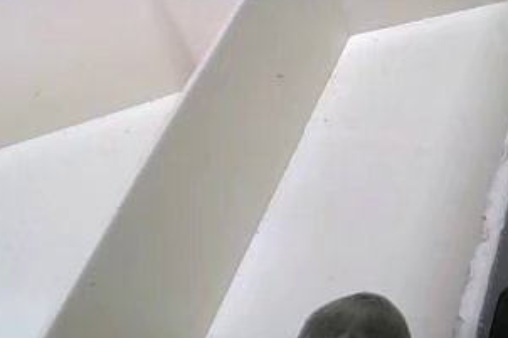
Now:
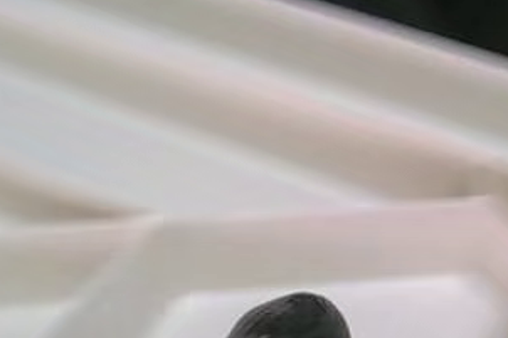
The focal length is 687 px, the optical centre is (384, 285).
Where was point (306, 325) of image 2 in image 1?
on the gripper
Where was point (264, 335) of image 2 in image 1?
on the gripper
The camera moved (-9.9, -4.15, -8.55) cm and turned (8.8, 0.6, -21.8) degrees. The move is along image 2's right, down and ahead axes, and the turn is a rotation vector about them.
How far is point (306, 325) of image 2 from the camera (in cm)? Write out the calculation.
In image 1: it moves with the camera, so can't triangulate
Depth ≈ 8.8 cm
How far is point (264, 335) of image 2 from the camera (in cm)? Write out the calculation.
In image 1: it moves with the camera, so can't triangulate
Depth ≈ 8.2 cm
